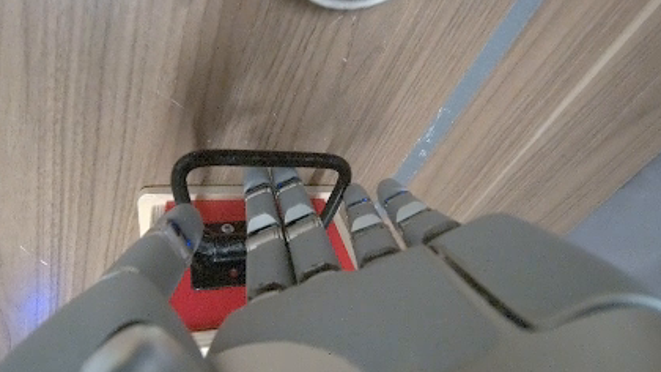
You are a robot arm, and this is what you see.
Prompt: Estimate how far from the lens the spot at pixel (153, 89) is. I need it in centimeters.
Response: about 18cm

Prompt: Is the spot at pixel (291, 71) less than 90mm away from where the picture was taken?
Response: no

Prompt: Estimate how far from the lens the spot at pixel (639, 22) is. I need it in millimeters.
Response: about 281mm

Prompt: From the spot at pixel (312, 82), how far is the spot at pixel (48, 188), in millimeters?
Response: about 173mm

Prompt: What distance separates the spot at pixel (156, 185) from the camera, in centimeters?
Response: about 22cm

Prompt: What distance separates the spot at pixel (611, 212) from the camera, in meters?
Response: about 0.42m

